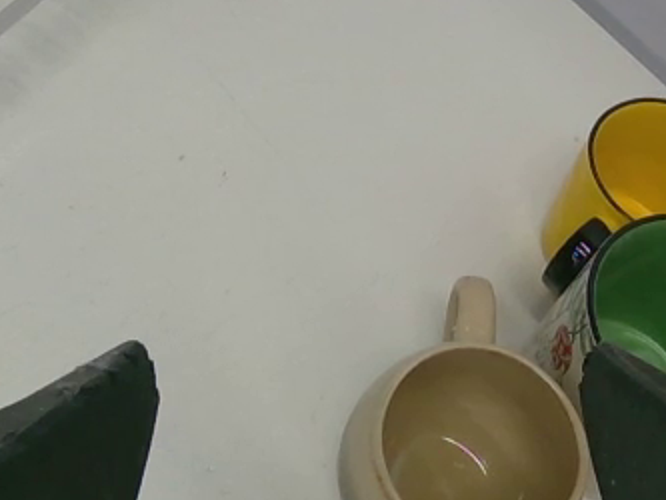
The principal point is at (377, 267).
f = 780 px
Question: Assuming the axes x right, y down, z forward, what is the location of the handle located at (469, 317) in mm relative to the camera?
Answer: (40, 22, 344)

